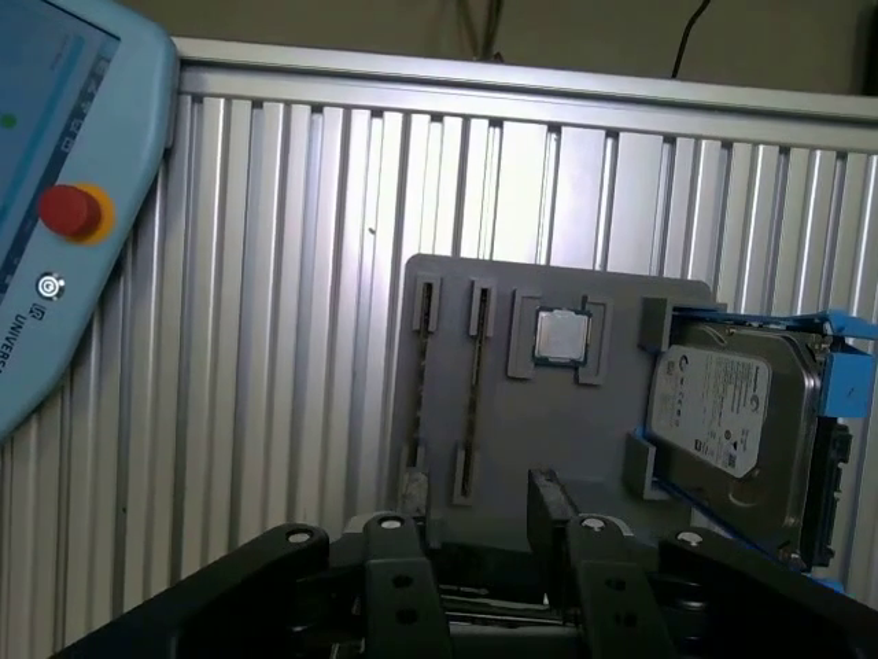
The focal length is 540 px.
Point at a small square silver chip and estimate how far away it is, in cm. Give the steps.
Position in the image: (560, 338)
Endpoints: (559, 364), (564, 310)
Size in pixels = sqrt((564 - 559)^2 + (364 - 310)^2) = 54 px
True size ≈ 3.6 cm
Depth = focal length * true size / size in pixels = 540 * 3.6 / 54 = 36.0 cm
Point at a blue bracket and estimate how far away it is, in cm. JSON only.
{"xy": [847, 383], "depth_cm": 21.3}
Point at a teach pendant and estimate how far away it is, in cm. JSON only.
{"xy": [55, 206], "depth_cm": 30.8}
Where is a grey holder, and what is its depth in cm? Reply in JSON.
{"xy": [549, 441], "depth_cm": 36.5}
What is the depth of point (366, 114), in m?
0.356
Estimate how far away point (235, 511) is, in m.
0.376
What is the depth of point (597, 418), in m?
0.364
